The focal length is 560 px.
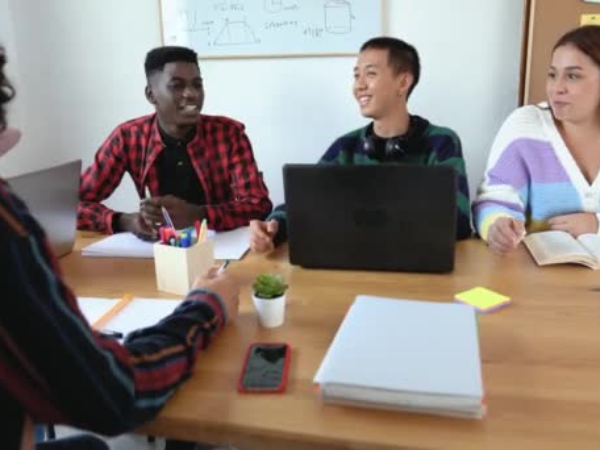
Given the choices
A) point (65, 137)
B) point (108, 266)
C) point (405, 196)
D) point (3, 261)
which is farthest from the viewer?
point (65, 137)

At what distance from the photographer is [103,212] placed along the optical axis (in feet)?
5.18

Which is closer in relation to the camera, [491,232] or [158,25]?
[491,232]

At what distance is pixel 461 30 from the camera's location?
240 centimetres

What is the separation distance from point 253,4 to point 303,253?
5.78 feet

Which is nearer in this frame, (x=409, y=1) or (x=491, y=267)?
(x=491, y=267)

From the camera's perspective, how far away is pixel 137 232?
146cm

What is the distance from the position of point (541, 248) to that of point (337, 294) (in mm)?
517

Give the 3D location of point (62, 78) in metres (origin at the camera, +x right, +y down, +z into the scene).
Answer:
(-1.20, -0.74, 2.88)

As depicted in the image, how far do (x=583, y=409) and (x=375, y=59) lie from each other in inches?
52.3

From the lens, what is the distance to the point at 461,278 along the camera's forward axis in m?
1.09

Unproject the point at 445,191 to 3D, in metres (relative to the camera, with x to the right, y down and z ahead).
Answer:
(0.27, -0.06, 1.04)

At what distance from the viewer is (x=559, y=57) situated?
1579 mm

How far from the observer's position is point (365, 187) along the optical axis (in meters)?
1.07

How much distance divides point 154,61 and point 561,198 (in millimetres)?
1340

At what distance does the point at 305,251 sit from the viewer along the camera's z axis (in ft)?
3.79

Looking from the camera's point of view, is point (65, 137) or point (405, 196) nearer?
point (405, 196)

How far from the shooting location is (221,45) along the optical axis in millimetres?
2645

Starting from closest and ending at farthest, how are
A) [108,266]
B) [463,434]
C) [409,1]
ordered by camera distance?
[463,434]
[108,266]
[409,1]

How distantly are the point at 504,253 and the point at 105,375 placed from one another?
0.94 metres

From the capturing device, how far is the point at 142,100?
2.81 m

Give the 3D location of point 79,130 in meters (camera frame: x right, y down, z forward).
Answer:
(-1.13, -0.48, 2.93)

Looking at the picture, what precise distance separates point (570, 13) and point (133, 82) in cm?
199
